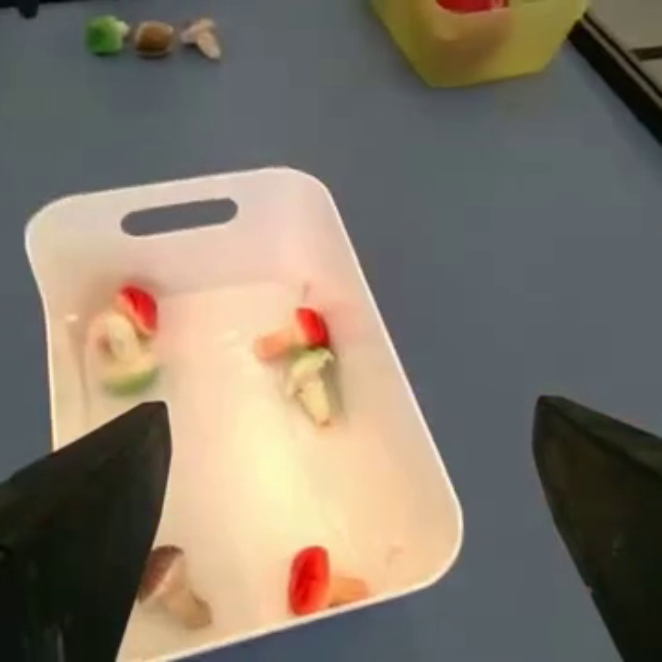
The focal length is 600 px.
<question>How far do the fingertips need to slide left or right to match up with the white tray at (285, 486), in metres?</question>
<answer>0.012 m to the left</answer>
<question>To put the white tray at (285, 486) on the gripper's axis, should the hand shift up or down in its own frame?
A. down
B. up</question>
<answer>A.</answer>
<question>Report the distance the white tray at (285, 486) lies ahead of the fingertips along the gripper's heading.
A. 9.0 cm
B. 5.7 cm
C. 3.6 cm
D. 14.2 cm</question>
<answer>D.</answer>
